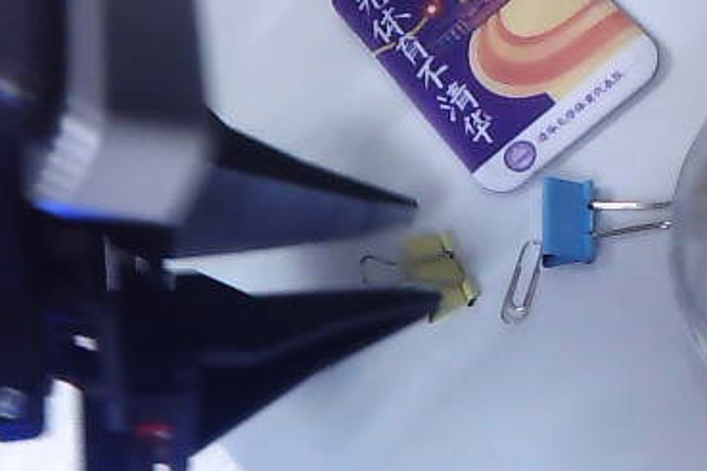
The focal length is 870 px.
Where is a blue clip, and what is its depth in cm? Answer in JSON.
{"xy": [568, 242], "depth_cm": 25.8}
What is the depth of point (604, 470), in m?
0.244
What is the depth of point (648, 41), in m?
0.272
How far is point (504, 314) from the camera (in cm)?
26.7
